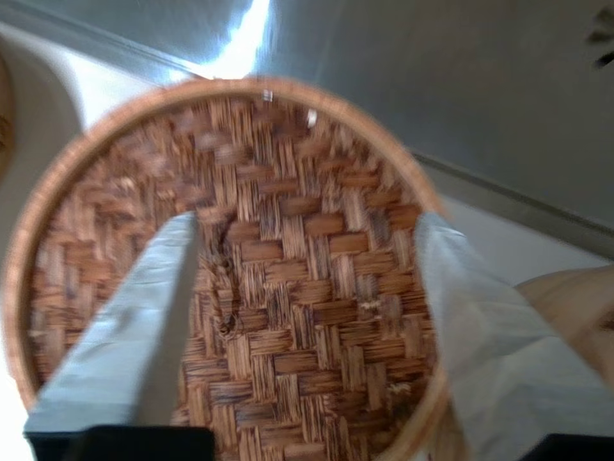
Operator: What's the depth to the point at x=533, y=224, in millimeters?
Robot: It's roughly 355 mm from the lens.
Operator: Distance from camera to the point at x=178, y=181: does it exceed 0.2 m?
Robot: Yes
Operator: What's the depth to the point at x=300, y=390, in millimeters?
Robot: It's about 238 mm away.
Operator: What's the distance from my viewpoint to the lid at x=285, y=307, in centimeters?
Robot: 24.4 cm or so.
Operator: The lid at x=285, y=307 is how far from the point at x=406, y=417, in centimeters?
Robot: Approximately 9.4 cm.
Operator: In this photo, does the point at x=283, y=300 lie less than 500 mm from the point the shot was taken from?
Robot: Yes
